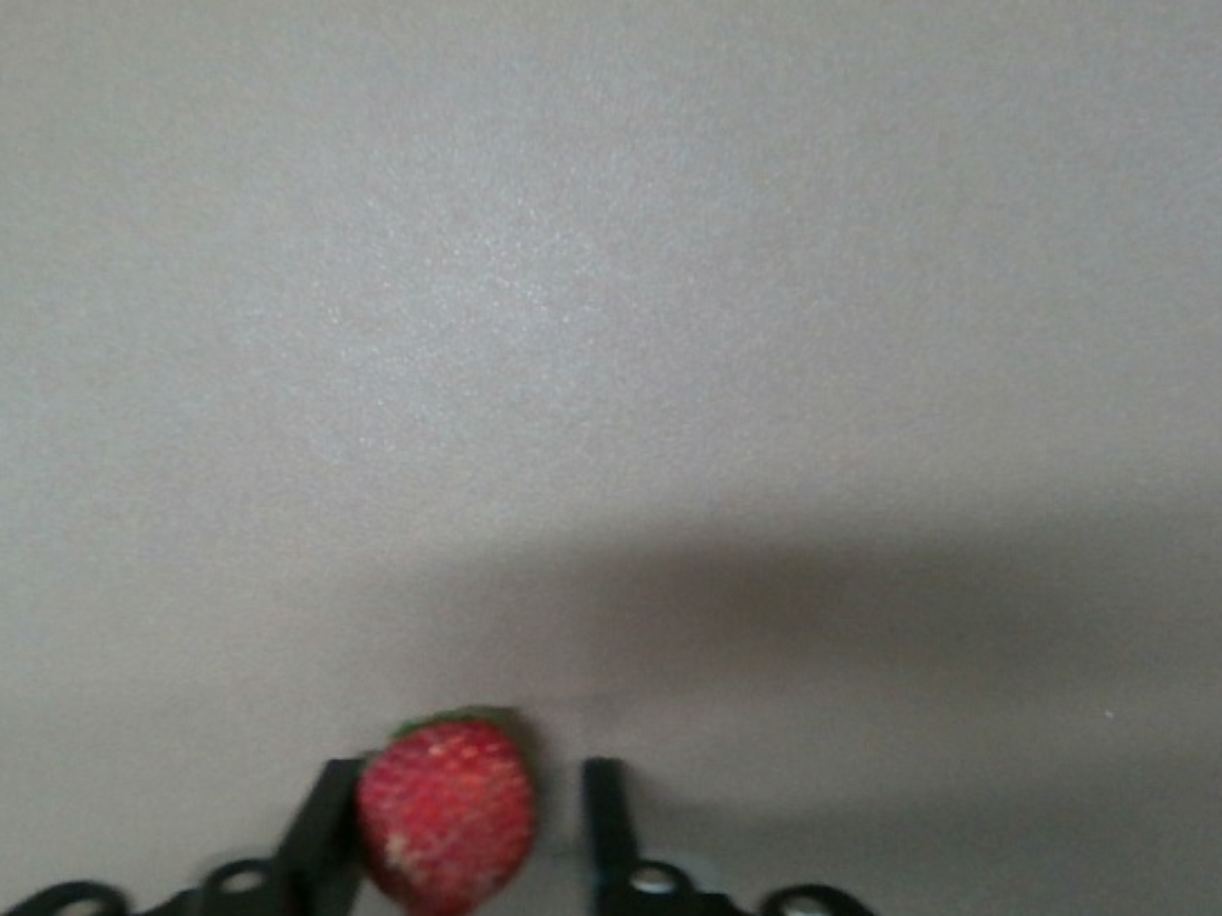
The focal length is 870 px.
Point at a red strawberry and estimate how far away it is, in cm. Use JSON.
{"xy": [445, 796], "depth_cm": 13.3}
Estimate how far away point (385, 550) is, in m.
0.16
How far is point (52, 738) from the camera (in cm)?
16.8
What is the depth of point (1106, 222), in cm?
13.5
